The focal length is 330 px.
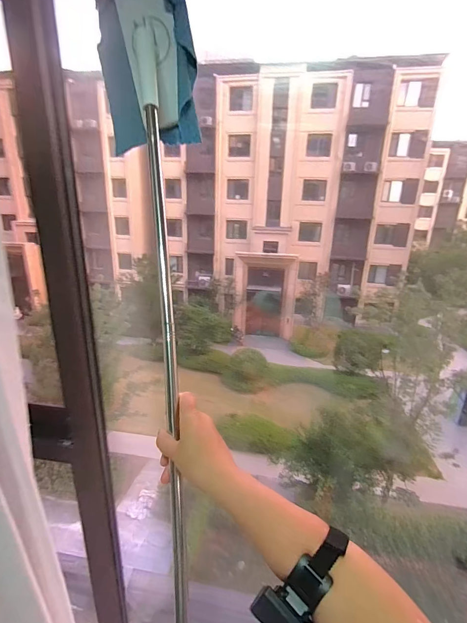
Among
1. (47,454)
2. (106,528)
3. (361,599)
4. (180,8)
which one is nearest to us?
(361,599)

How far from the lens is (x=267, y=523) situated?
34.6 cm

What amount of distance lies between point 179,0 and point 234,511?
0.774 m

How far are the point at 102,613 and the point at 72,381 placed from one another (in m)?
0.854

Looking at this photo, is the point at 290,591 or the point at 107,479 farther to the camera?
the point at 107,479

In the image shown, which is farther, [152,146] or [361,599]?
[152,146]

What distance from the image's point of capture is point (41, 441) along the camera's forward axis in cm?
100.3

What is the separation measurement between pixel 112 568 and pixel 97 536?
0.140 metres

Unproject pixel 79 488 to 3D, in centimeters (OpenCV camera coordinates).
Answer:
(-43.9, 51.6, 88.4)

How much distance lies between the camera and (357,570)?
291 mm

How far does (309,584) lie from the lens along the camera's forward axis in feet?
0.962

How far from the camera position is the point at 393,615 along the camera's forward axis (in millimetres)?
262

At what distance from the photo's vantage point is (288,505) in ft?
1.163

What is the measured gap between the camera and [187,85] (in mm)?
630

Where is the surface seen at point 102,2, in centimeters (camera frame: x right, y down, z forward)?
(-22.5, -51.7, 63.8)

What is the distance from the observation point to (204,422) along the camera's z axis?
1.377 ft

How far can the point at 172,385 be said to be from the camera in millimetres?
453

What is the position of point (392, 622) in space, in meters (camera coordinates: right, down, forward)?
(0.141, 0.277, 0.259)

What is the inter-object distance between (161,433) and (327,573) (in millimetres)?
251

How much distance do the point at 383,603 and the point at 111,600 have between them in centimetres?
113.4

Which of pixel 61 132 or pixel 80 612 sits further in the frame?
pixel 80 612

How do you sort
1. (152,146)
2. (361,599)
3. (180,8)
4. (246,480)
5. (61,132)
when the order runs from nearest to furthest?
(361,599) < (246,480) < (152,146) < (180,8) < (61,132)

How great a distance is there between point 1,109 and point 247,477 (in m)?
0.714
